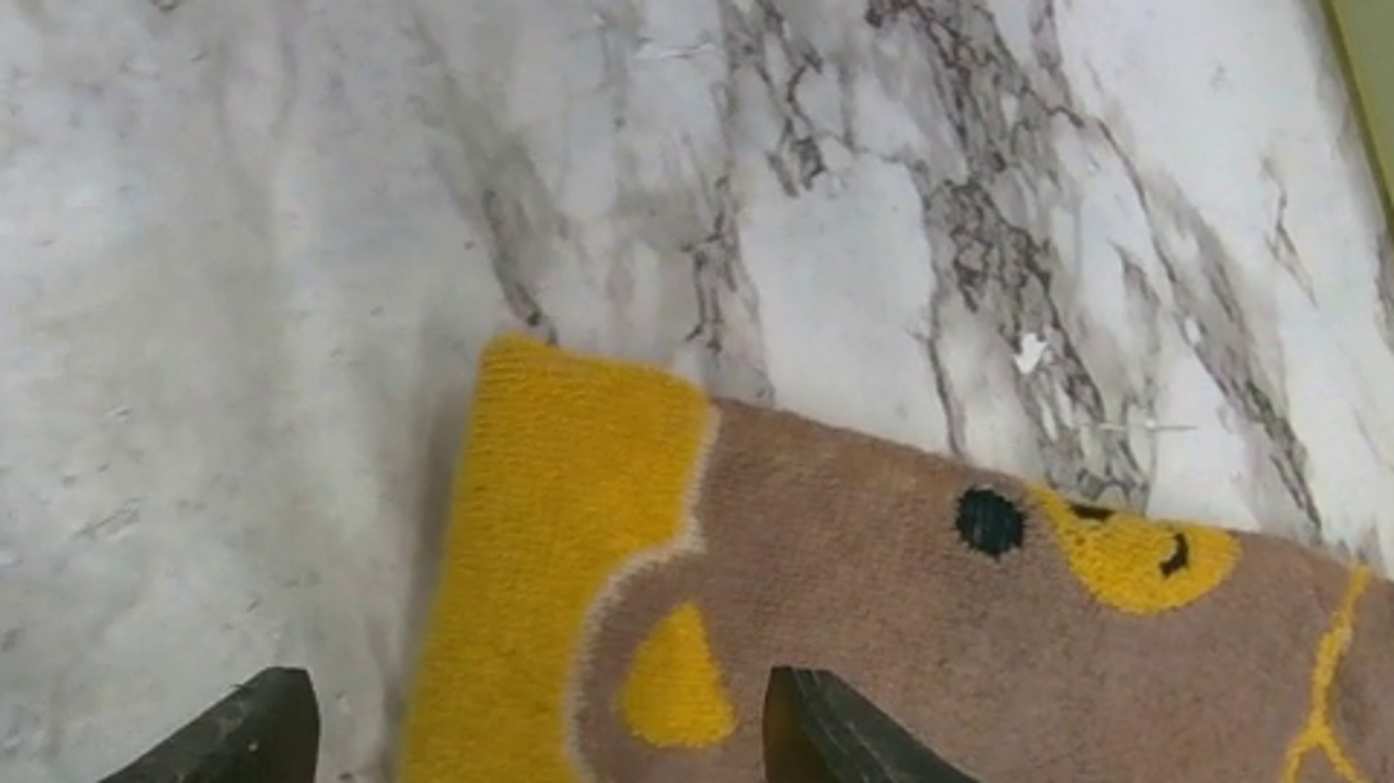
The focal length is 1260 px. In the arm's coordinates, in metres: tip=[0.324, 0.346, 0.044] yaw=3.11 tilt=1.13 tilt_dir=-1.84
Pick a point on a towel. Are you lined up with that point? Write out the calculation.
Towel: at (1346, 743)
Where the gripper would land if it went straight down: (487, 700)
Error right in the image ~ 0.164 m
Error up in the image ~ -0.005 m
Image right, in the arm's axes = (cos(yaw), sin(yaw)) = (cos(3.11), sin(3.11)) = (-1.000, 0.032)
Image up, in the arm's axes = (-sin(yaw), cos(yaw)) = (-0.032, -1.000)
Move = error right * image right + error up * image up = 0.164 * (-1.000, 0.032) + (-0.005) * (-0.032, -1.000) = (-0.164, 0.010) m
Target = tip + move = (0.324, 0.346) + (-0.164, 0.010) = (0.160, 0.356) m
Length of the move = sqrt((-0.164)**2 + 0.010**2) = 0.164 m
Lined up (within 0.02 m)? 0.164 >= 0.02, so no
